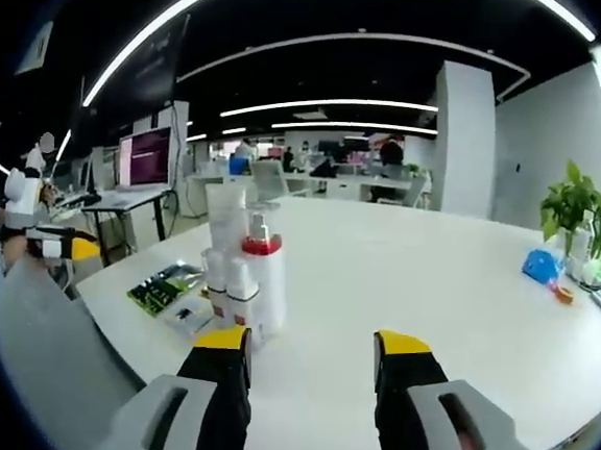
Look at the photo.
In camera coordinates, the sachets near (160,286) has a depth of 34.8 cm.
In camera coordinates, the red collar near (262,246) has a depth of 22.3 cm.
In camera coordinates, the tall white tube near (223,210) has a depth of 24.0 cm.
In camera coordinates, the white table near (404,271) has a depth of 42.5 cm.
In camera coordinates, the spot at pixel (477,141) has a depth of 198.6 cm.
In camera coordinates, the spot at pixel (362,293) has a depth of 35.6 cm.
